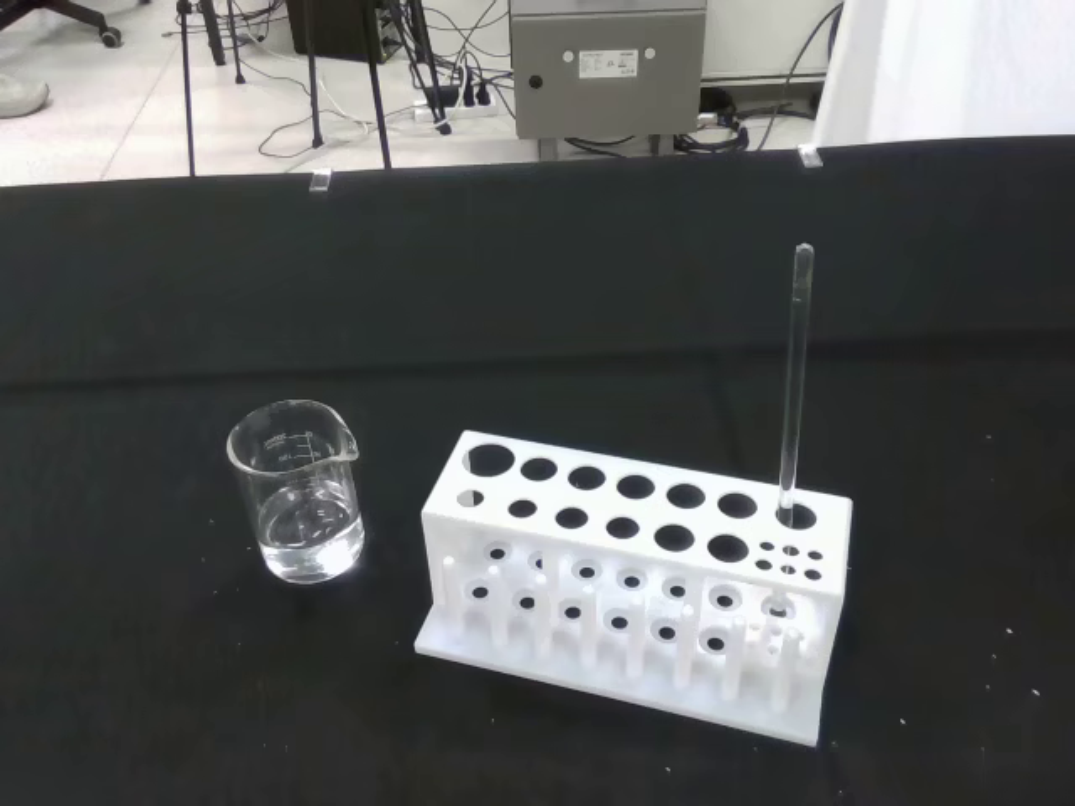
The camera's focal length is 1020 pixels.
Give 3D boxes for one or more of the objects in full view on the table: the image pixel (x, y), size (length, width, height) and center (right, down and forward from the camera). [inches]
- glass beaker: [291, 460], [2.7, 2.7, 3.8], [-5.7, 2.3, 25.0] in

